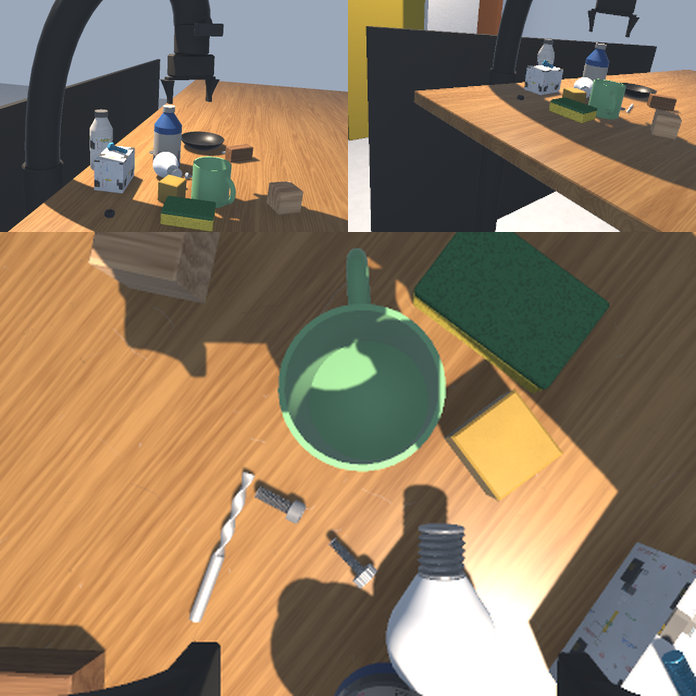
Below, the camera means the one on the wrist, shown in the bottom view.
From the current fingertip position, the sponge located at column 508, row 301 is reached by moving 6.5 cm to the right, 12.7 cm up and 16.6 cm forward.
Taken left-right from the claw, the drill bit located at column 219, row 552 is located 10.1 cm to the left.
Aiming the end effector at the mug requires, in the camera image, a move up.
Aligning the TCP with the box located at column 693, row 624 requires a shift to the right.
